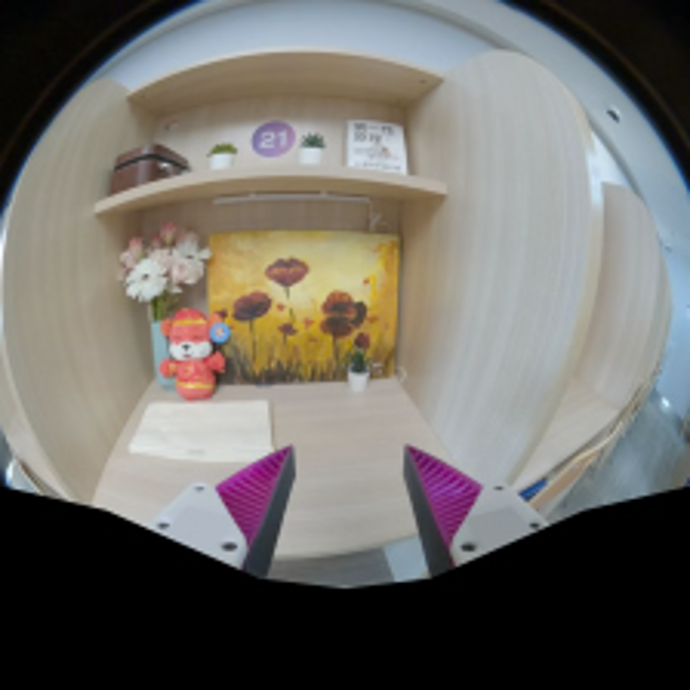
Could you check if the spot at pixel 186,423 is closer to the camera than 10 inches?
No.
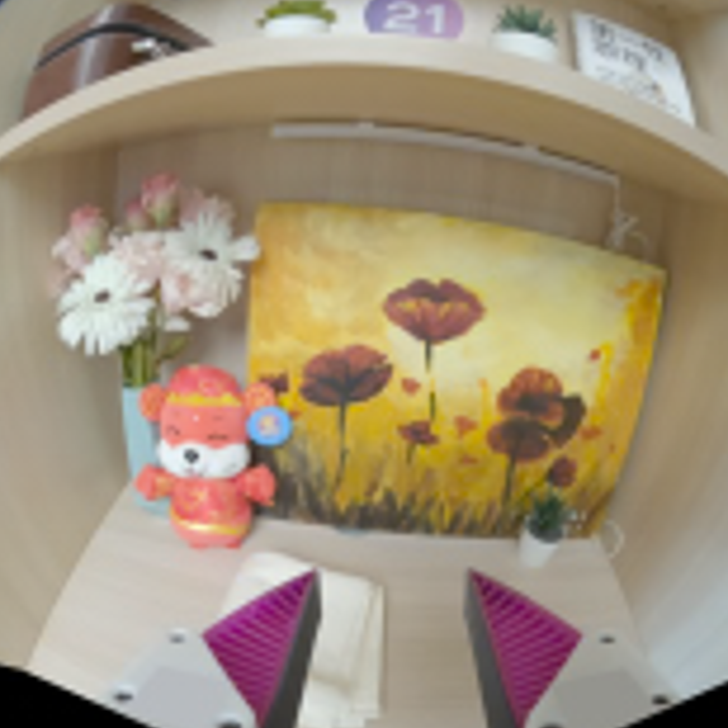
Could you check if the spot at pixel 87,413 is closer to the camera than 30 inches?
Yes.
